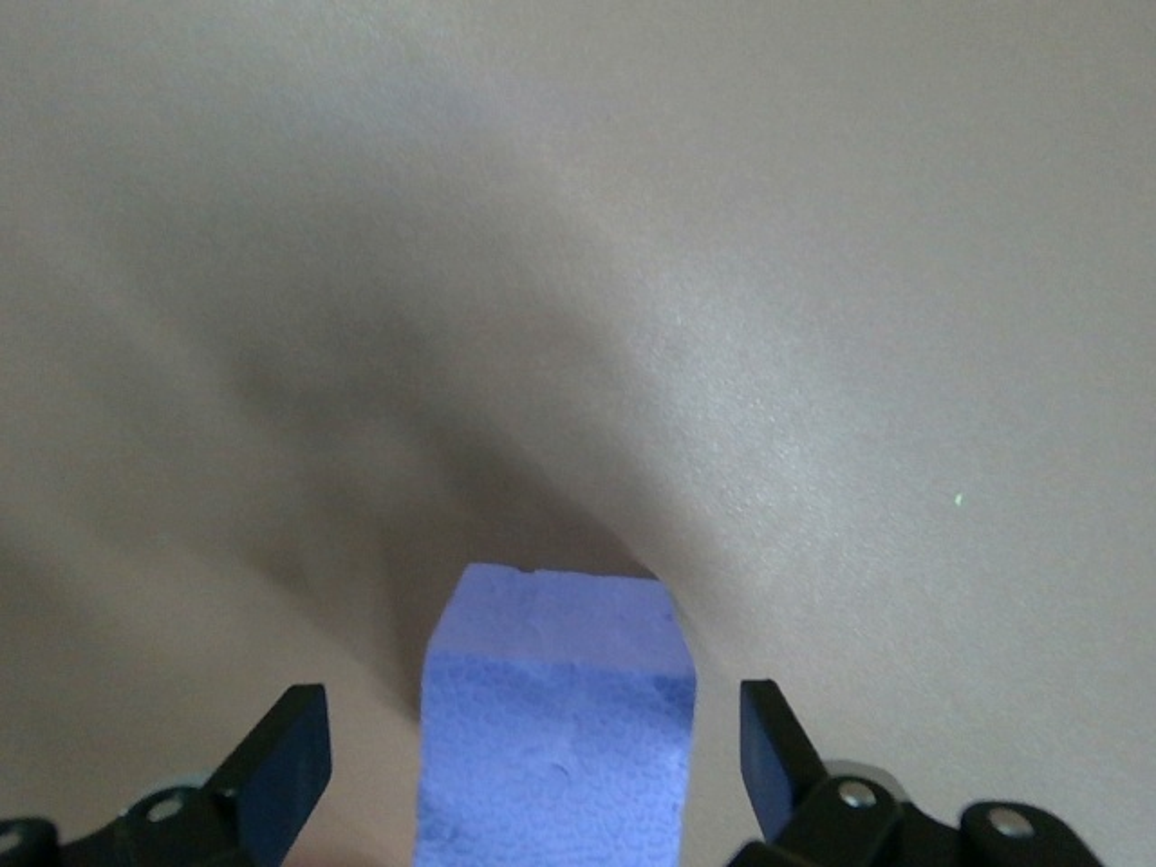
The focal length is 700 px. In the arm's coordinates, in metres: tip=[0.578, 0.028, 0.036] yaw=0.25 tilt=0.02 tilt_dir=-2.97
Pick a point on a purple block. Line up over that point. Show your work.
Purple block: pixel (560, 672)
Spot straight below the gripper: (535, 690)
Offset right in the picture: about 0.006 m
Offset up in the picture: about 0.012 m
Picture right, in the arm's axes = (cos(yaw), sin(yaw)) = (cos(0.25), sin(0.25)) = (0.969, 0.247)
Picture up, in the arm's axes = (-sin(yaw), cos(yaw)) = (-0.247, 0.969)
Move = offset right * picture right + offset up * picture up = 0.006 * (0.969, 0.247) + 0.012 * (-0.247, 0.969) = (0.003, 0.013) m
Goal = tip + move = (0.578, 0.028) + (0.003, 0.013) = (0.581, 0.041) m
Length of the move = sqrt(0.003^2 + 0.013^2) = 0.013 m
Lined up before moving (within 0.02 m)? 0.013 < 0.02, so yes
